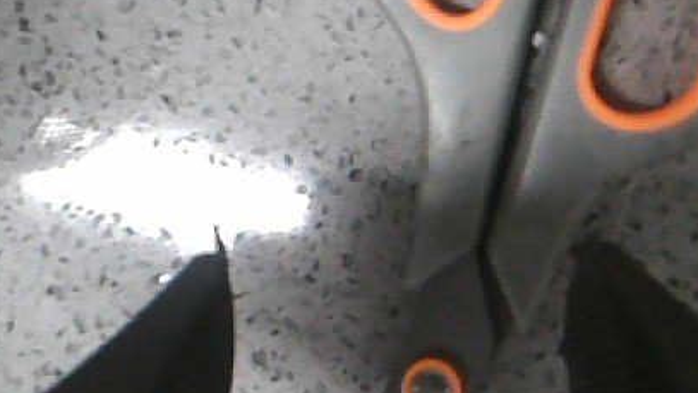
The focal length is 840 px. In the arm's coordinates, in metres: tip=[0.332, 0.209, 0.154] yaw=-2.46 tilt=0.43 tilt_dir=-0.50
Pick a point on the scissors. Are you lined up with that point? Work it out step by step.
Scissors: at (513, 175)
Spot straight below the gripper: (440, 268)
Error right in the picture ≈ 0.013 m
Error up in the picture ≈ 0.016 m
Picture right, in the arm's axes = (cos(yaw), sin(yaw)) = (cos(-2.46), sin(-2.46)) = (-0.777, -0.630)
Picture up, in the arm's axes = (-sin(yaw), cos(yaw)) = (0.630, -0.777)
Move = error right · picture right + error up · picture up = 0.013 · (-0.777, -0.630) + 0.016 · (0.630, -0.777) = (0.000, -0.021) m
Target = tip + move = (0.332, 0.209) + (0.000, -0.021) = (0.332, 0.188) m
Length of the move = √(0.000² + (-0.021)²) = 0.021 m
Lined up (within 0.02 m)? 0.021 ≥ 0.02, so no
